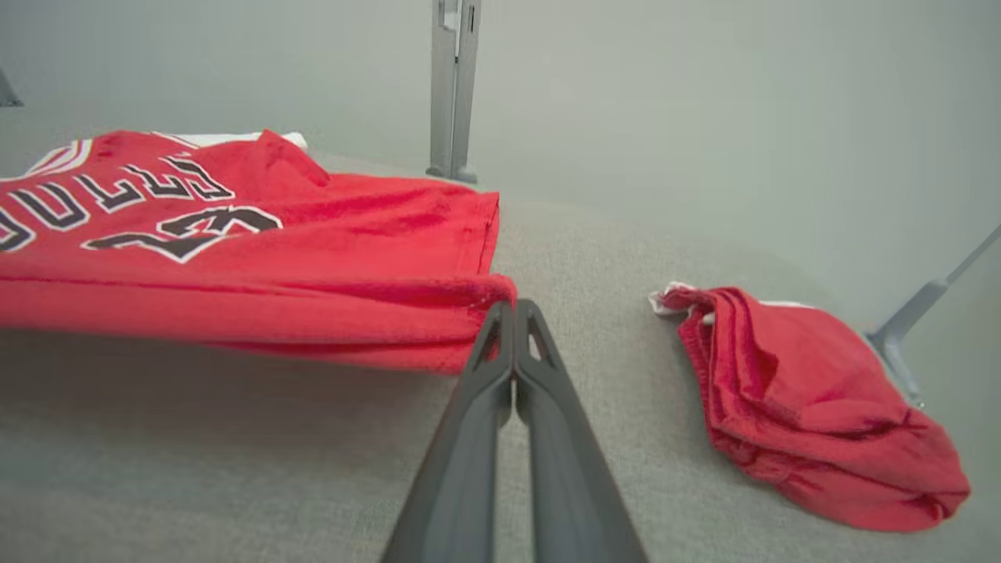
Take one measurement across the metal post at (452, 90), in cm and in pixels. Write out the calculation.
True size ≈ 7.5 cm
Edges: (431, 90), (473, 91)
Apparent size = sqrt((473 - 431)^2 + (91 - 90)^2) = 42 px
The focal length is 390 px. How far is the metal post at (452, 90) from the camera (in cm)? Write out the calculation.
Distance = focal length * true size / apparent size = 390 * 7.5 / 42 = 69.6 cm
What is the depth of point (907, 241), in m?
0.68
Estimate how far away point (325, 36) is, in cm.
65.7
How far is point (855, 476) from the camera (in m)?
0.18
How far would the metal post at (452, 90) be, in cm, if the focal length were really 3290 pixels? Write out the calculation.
Distance = focal length * true size / apparent size = 3290 * 7.5 / 42 = 587.5 cm
